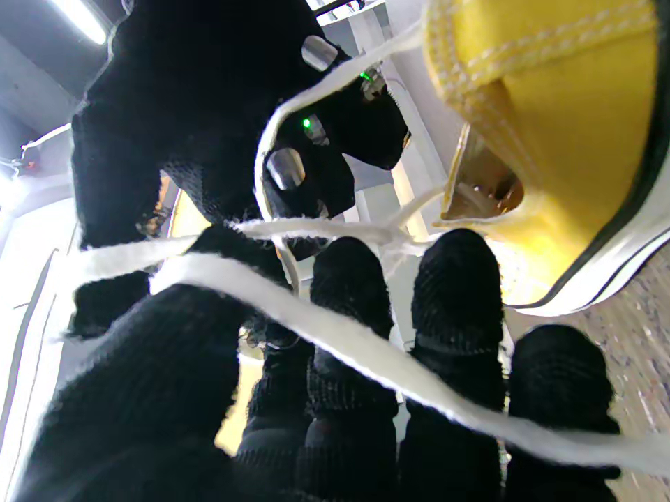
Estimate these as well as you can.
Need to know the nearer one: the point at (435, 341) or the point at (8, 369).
The point at (435, 341).
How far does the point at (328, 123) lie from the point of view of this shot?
14.3 cm.
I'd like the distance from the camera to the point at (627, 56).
5.5 cm.
